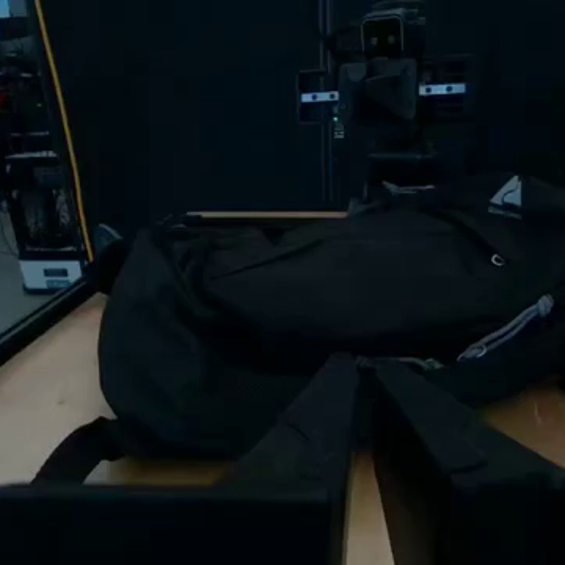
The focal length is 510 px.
Which half of the photo would a careless crop have to discard to lose the pale triangular logo, right or left?
Answer: right
If a printed copy of the photo were rotated by 180 degrees once, where would the pale triangular logo be, right or left?
Answer: left
If someone accidentally deleted half the image and the part of the backpack located at column 454, row 283 survived, which half went, right or left?
Answer: left
